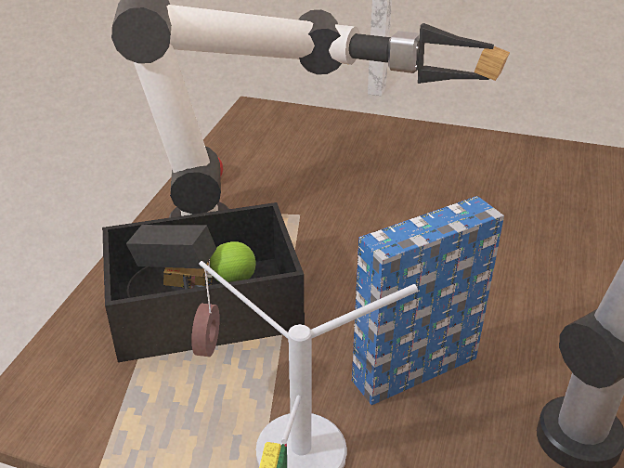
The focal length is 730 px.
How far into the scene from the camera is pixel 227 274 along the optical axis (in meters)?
1.145

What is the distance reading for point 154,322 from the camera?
109.8 centimetres

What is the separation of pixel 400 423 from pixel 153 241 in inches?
18.28

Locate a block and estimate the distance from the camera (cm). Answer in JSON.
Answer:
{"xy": [172, 246], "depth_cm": 112.2}

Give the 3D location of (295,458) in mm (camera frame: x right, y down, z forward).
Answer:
(-22, 299, 975)

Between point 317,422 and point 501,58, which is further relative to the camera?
point 501,58

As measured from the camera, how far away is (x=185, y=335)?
1.129 meters

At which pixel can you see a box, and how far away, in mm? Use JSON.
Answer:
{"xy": [440, 305], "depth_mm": 1015}

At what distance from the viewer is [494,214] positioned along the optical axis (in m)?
0.980

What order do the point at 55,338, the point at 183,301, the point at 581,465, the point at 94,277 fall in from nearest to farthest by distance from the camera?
the point at 581,465 → the point at 183,301 → the point at 55,338 → the point at 94,277

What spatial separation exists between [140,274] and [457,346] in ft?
1.748

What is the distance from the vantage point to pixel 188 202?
1308 millimetres

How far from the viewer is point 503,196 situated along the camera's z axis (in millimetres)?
1498

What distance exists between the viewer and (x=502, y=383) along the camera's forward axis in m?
1.103

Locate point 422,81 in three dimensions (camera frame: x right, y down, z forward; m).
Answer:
(0.198, -0.276, 1.333)

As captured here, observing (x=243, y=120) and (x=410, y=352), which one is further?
(x=243, y=120)

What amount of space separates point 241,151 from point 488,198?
0.547m

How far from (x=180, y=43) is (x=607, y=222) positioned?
865mm

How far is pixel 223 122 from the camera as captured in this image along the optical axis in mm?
1755

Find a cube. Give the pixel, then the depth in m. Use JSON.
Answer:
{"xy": [491, 62], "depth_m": 1.249}
